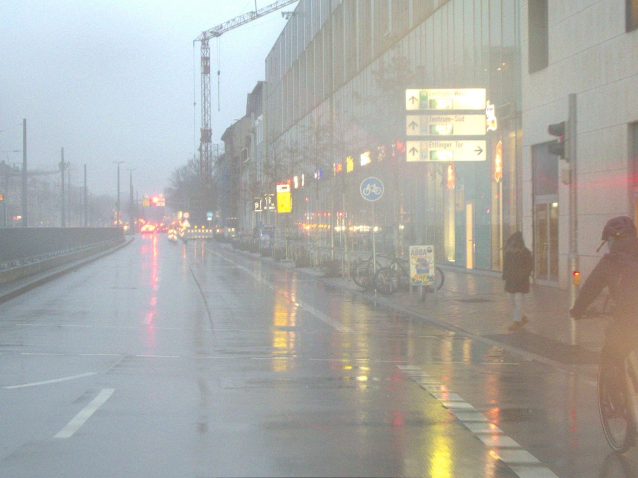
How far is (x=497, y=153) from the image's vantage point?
30042 millimetres

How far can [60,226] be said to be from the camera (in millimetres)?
45477

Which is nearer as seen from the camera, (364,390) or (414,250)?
(414,250)

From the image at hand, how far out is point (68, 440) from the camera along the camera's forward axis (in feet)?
33.4

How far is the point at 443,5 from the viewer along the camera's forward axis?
161 feet

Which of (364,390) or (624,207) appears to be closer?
(624,207)

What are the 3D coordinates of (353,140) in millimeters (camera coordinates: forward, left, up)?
(30135, -772, 2161)

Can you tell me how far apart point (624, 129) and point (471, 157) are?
3.41m

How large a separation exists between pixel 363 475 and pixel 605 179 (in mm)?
8313

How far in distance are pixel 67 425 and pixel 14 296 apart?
57.1ft

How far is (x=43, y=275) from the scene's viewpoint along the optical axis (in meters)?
37.6

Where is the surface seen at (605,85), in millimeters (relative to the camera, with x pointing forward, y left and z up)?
(29803, -6238, 3331)

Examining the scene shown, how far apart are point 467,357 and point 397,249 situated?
114 feet

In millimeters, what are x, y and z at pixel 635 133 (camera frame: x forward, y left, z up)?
(27914, -6437, 2133)

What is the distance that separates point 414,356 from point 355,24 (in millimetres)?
7346

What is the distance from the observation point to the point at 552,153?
2982 cm

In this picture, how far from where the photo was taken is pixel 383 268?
3755 cm

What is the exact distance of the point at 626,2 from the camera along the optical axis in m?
28.4

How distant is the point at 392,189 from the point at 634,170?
26.9 feet

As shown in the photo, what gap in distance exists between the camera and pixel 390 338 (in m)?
34.9
